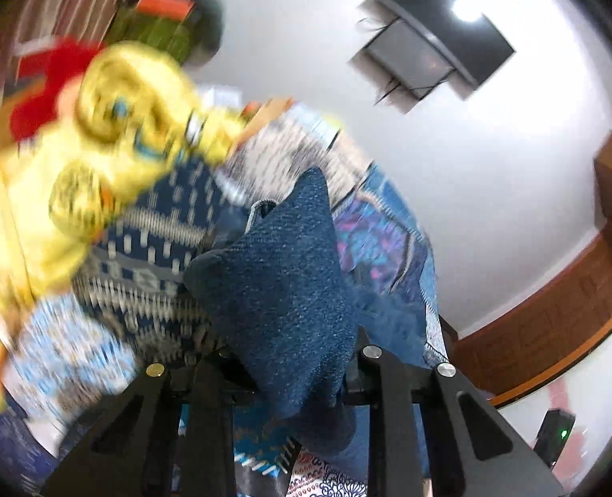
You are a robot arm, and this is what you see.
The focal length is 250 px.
the yellow garment at (100,153) distance from lens (meters) = 0.20
point (470,301) depth from viewpoint (meters) = 1.75
the dark patterned cloth at (149,241) distance to camera (meters) = 0.20
the wall-mounted screen at (432,53) observed depth (meters) = 0.80
measured depth of point (332,66) (meters) = 1.02
range to point (430,62) (meters) = 0.83
point (265,136) distance to camera (meters) = 0.40
point (155,285) or point (490,221) in front = point (155,285)
